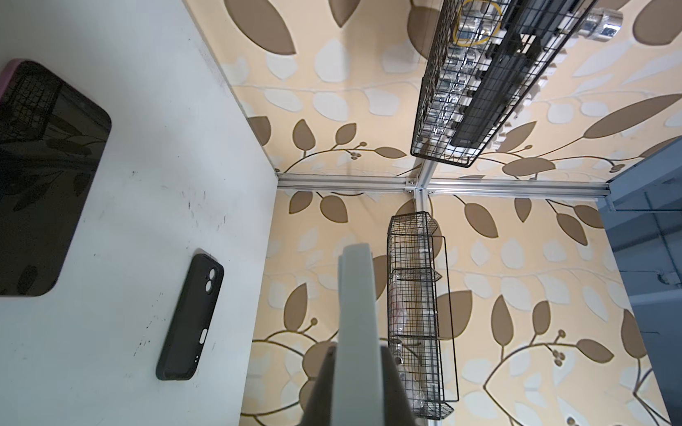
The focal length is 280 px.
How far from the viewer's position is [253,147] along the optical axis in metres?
0.599

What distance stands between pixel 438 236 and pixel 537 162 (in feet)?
1.024

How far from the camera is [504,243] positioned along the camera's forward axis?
0.732 m

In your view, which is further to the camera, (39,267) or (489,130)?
(489,130)

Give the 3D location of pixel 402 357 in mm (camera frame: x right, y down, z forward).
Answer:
(123, 270, 547)

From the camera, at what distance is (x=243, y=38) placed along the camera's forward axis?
0.442 metres

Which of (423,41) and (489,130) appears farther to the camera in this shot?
(423,41)

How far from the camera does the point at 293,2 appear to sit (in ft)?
1.268

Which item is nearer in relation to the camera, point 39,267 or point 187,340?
point 39,267

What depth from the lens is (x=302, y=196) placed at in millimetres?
828

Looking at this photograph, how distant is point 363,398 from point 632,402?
91.1 centimetres

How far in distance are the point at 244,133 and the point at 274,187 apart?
0.205 m

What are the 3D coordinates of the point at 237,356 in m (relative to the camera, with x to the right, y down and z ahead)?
(-0.200, 0.263, 0.555)

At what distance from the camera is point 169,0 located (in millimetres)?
339

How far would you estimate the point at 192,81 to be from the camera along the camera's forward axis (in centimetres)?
38.8

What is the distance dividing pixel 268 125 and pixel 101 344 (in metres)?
0.467

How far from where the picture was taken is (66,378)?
0.796ft

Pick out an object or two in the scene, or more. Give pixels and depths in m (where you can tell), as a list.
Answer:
- black handset (190, 318): 0.396 m
- pink-cased phone (29, 181)
